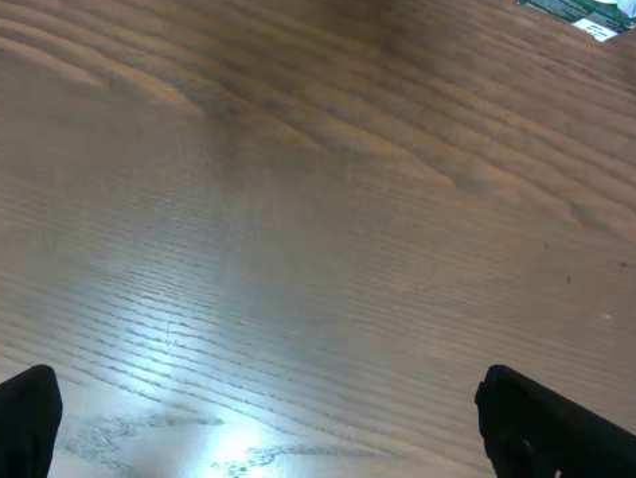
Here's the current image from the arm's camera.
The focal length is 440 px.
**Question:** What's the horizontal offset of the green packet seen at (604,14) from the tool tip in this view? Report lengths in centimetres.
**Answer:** Maybe 19.4 centimetres right.

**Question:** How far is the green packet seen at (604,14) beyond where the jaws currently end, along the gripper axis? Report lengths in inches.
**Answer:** 8.2 inches forward.

